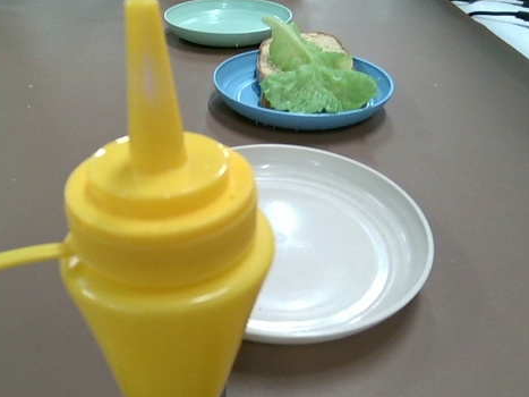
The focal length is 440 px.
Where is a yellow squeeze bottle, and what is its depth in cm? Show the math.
Position in the image: (170, 243)
Edge pixels: (71, 295), (257, 209)
Apparent span = √((257 - 71)² + (295 - 209)²) = 205 px
Real span ≈ 3.8 cm
Depth = focal length · real span / apparent span = 440 · 3.8 / 205 = 8.2 cm
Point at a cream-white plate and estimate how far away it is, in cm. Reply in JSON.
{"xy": [353, 255], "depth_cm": 30.1}
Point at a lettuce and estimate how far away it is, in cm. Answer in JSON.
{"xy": [318, 79], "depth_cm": 44.1}
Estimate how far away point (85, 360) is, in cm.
24.6
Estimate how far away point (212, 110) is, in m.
0.48
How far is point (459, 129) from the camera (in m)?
0.45
